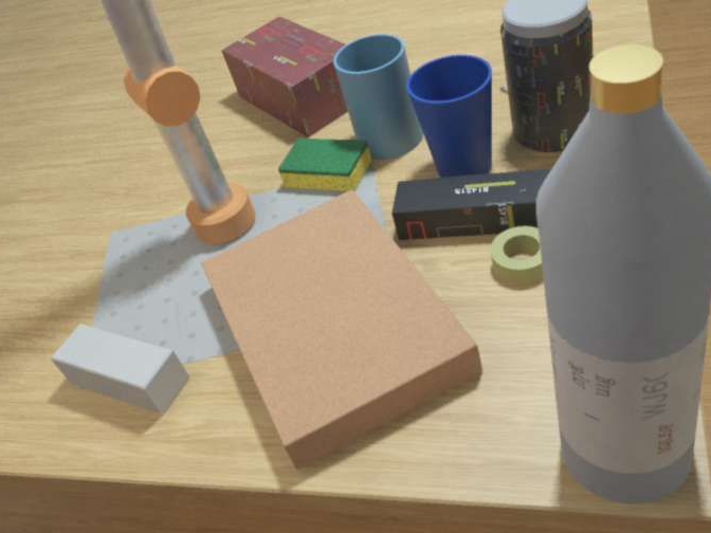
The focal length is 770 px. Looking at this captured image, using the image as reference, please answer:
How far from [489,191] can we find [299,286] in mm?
197

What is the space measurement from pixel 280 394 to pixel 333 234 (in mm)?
184

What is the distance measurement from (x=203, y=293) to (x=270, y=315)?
0.404 feet

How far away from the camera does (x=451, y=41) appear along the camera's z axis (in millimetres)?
999

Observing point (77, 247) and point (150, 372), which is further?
point (77, 247)

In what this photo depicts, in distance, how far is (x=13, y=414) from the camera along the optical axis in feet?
2.345

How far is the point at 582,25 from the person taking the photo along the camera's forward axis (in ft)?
2.318

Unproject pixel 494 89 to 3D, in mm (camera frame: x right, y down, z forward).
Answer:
(162, -207, 899)

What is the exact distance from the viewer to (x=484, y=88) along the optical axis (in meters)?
0.716

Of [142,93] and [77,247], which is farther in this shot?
[77,247]

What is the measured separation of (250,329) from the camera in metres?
0.668

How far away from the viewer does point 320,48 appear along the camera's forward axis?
0.920 meters

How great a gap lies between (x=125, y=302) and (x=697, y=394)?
0.549 metres

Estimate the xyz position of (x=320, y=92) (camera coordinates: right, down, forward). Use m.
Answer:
(-0.042, -0.204, 0.901)

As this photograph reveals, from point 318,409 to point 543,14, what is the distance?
411 millimetres

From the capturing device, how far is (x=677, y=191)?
0.352 m

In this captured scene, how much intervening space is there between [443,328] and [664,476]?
19.6 centimetres

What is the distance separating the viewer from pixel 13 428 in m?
0.701

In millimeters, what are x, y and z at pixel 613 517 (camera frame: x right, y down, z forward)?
(173, 169, 520)

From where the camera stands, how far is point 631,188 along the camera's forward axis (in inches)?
13.77
